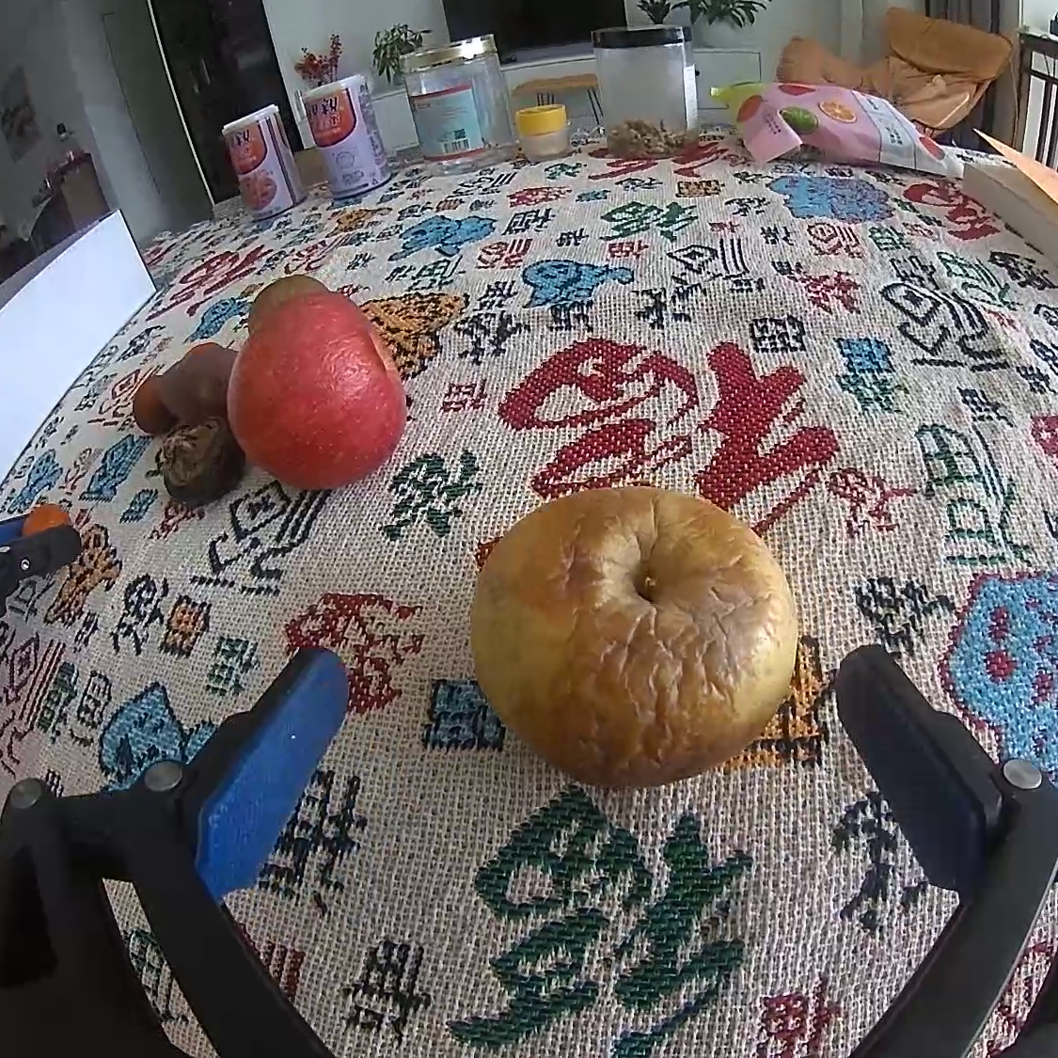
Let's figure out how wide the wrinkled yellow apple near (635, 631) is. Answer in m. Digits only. 0.062
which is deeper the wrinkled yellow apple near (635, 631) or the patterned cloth patterned cloth
